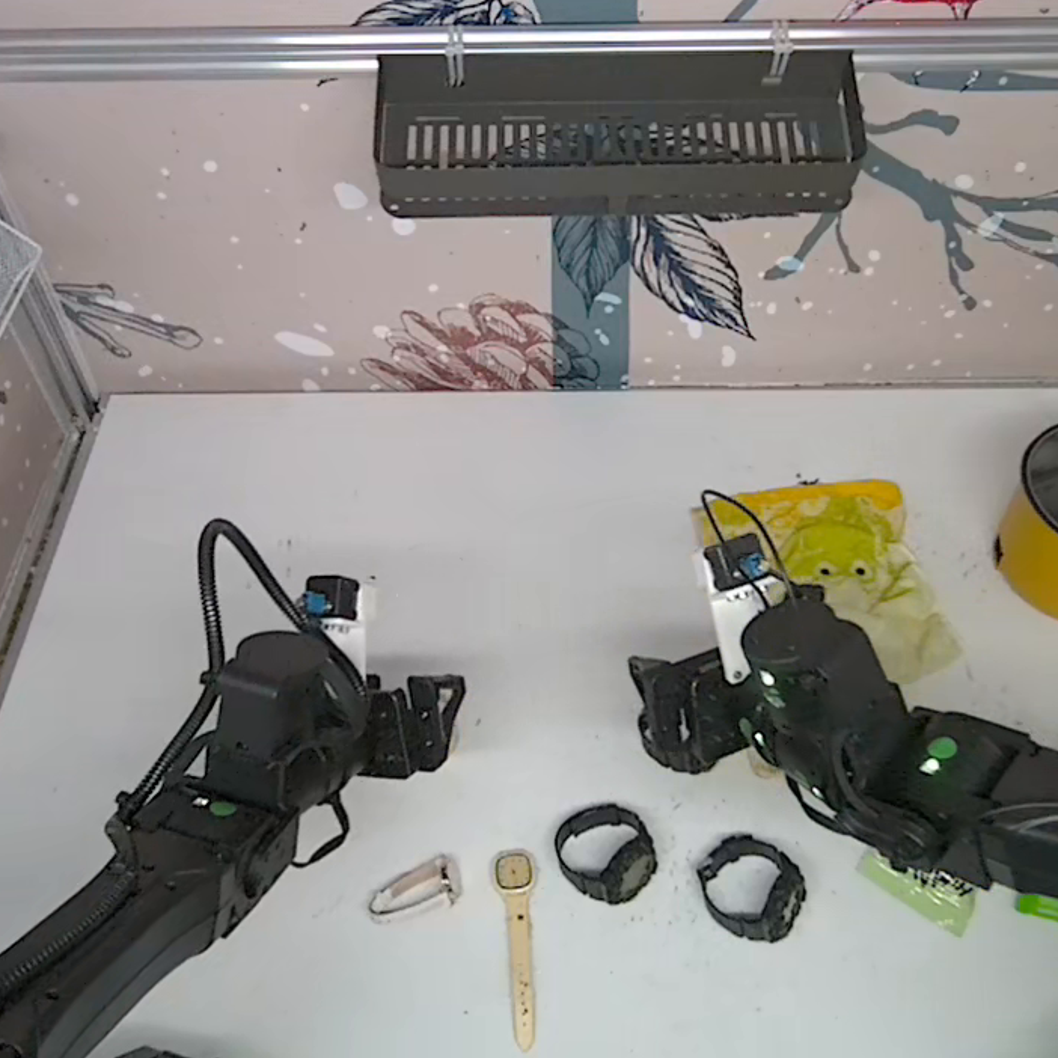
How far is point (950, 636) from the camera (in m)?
1.025
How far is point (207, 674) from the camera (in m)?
0.662
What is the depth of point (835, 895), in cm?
87.8
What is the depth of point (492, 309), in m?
1.201
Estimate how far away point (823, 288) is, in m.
1.184
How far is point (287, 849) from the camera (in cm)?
66.6
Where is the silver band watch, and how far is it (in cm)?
(431, 882), 87.9 cm
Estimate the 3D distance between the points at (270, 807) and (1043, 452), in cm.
76.3
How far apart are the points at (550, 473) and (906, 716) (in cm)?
57.3
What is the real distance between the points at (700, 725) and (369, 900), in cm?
32.7
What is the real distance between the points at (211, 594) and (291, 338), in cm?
61.0
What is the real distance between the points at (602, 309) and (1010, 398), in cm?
47.3
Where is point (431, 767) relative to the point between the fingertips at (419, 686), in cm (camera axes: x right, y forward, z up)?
1.9, -9.0, -4.2
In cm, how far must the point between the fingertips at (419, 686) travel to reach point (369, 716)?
10.4
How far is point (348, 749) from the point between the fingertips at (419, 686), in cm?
13.2
